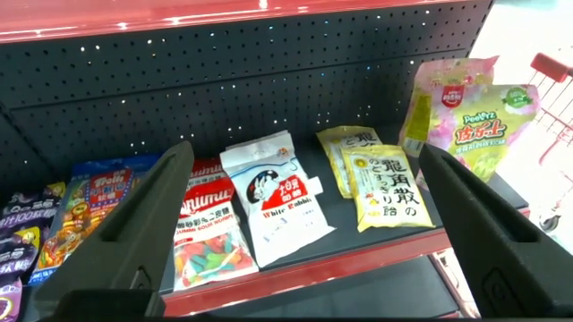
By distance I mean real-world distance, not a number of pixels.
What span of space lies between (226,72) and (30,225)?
42.8 centimetres

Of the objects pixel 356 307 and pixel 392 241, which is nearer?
pixel 392 241

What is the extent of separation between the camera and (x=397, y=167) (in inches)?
22.79

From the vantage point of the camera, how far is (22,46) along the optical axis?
0.423 metres

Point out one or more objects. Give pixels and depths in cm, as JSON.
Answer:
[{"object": "pink-and-green pouch", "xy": [484, 121], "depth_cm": 47.9}, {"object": "white candy bag", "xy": [272, 201], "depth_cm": 50.3}]

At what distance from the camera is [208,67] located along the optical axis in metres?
0.514

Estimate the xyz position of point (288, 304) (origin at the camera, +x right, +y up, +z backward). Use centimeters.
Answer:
(0.5, -38.3, -80.9)

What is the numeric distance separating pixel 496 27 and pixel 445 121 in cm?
29.1

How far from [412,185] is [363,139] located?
14.5 cm

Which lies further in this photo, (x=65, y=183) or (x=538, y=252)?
(x=65, y=183)

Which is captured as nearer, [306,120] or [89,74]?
[89,74]

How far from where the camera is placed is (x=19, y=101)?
1.543ft

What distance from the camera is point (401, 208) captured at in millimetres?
515

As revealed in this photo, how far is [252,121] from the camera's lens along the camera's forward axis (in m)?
0.613

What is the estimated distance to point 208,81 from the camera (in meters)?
0.531

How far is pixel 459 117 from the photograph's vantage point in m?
0.480

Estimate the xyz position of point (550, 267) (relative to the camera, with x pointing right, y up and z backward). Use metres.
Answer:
(0.064, -0.025, -0.071)

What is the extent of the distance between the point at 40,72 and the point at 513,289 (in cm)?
60.6
